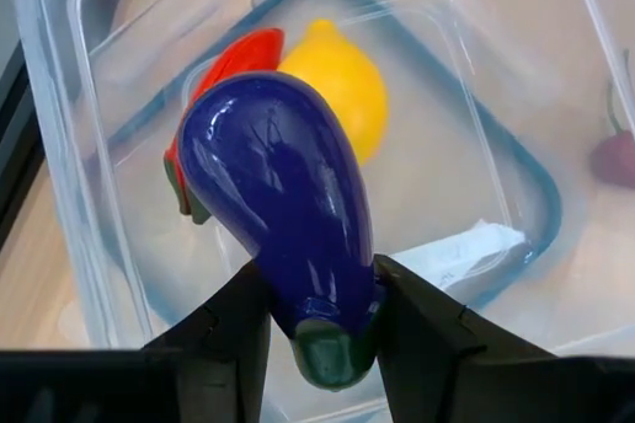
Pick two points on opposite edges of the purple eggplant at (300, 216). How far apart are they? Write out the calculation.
Actual size ≈ 6.6 cm
Opposite edges: (215, 83), (377, 337)
Apparent size = √((377 − 215)² + (337 − 83)²) = 301 px
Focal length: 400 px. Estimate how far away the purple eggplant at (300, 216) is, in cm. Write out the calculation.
Distance = focal length × actual size ÷ apparent size = 400 × 6.6 ÷ 301 = 8.8 cm
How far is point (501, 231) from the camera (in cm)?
17.1
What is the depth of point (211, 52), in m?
0.18
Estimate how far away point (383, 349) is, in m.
0.09
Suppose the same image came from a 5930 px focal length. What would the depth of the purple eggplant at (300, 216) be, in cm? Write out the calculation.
Distance = focal length × actual size ÷ apparent size = 5930 × 6.6 ÷ 301 = 130.0 cm
